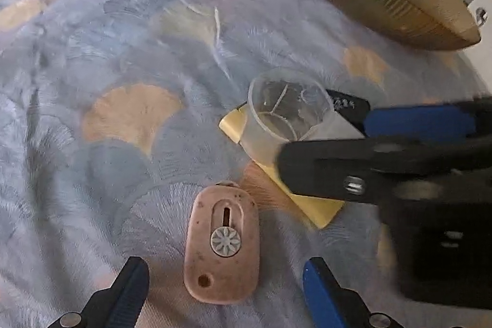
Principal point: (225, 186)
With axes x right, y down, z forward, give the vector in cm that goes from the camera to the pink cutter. -0.1, 2.7, 12.9
